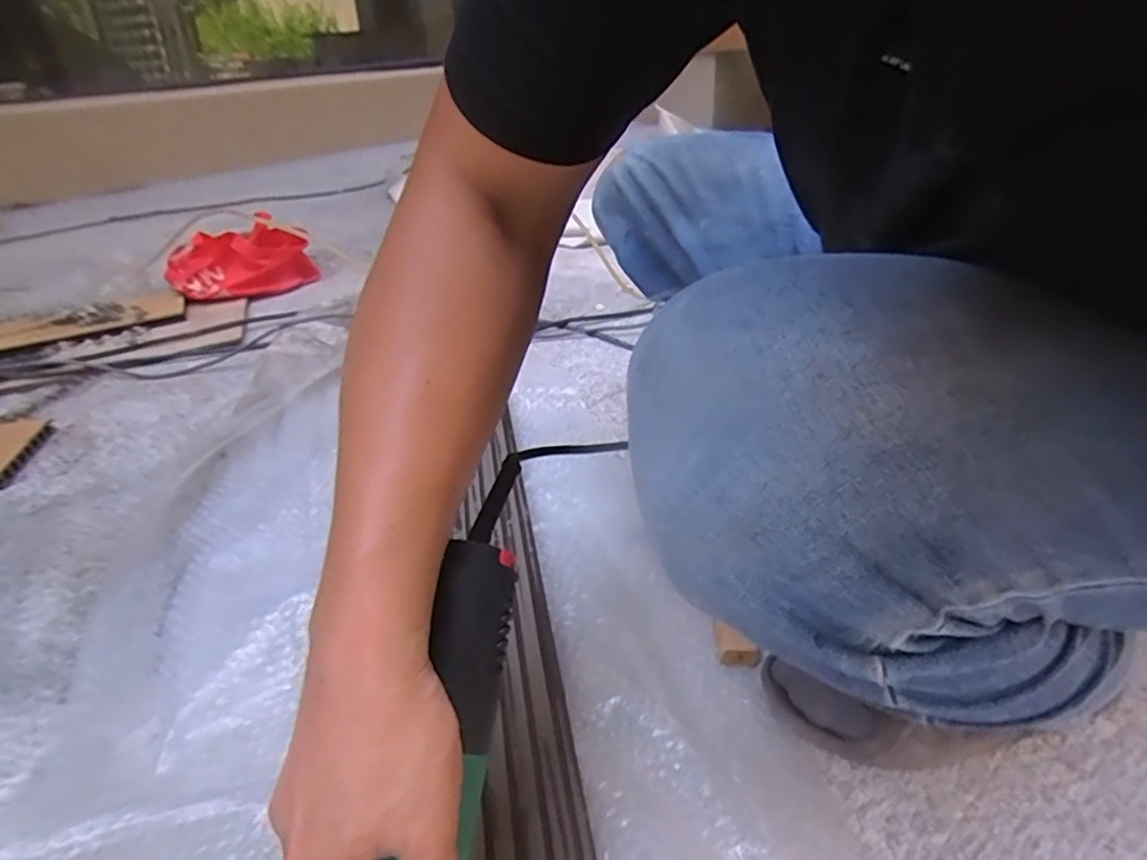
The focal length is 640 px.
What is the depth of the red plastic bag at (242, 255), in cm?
140.2
